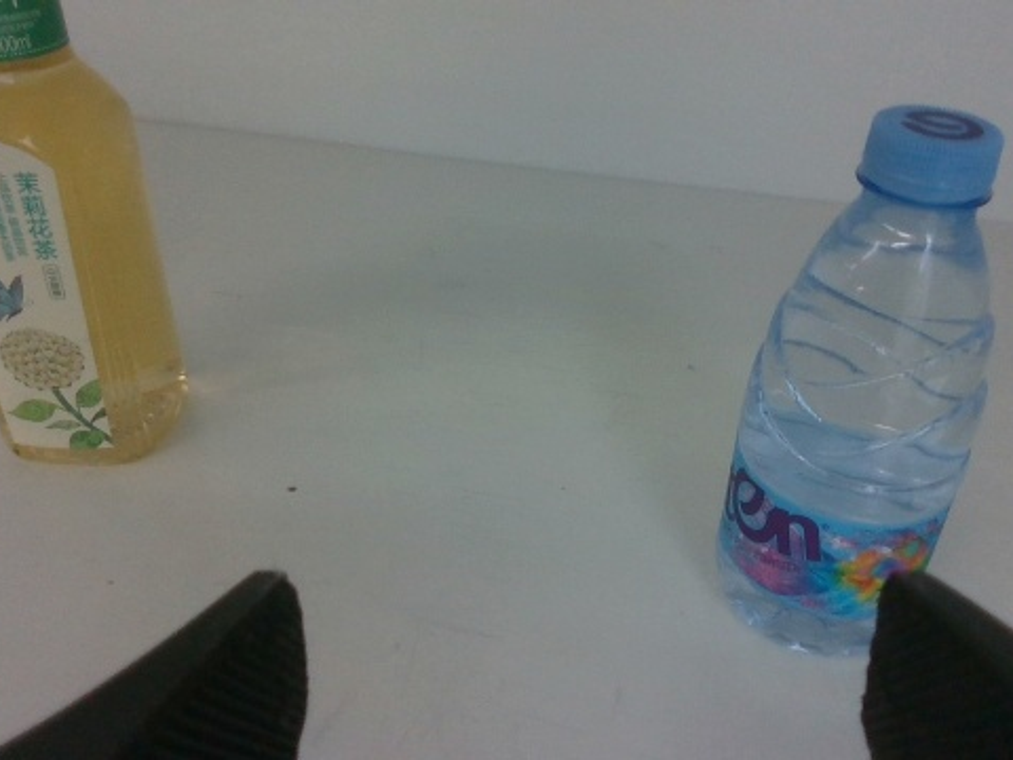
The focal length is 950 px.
Q1. If someone wrote a minus sign in front of their answer for the length of the bottle at (868, 389) minus the length of the blue cap at (933, 146), did they err?
A1. yes

Q2. If the image were flipped top to bottom before planning, on which side, left or right, would the blue cap at (933, 146) appear?
A2. right

Q3. If the blue cap at (933, 146) were used as a stand-in for the size of the bottle at (868, 389), would that underestimate or overestimate the size of the bottle at (868, 389)?
A3. underestimate

Q4. To push the bottle at (868, 389) off the farther of the photo's left and right edges, which side of it do I poke, left or right?
A4. right

